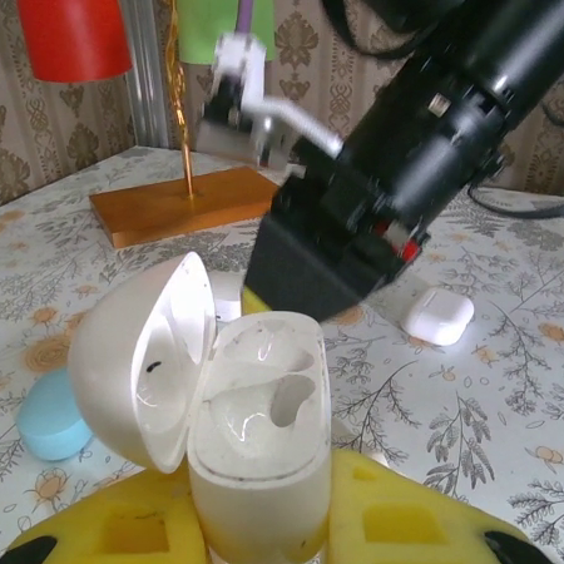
Taking the charging case at pixel x=169, y=389 as the fixed target, in which direction, right or left, must the small blue cap at pixel x=54, y=433 travel within the frame?
Right.

The small blue cap at pixel x=54, y=433 doesn't move, so does the charging case at pixel x=169, y=389 have to travel farther from the camera or closer to the camera to get to it?
Farther.

Is the charging case at pixel x=169, y=389 narrower than 0.8 inches or not?
No.

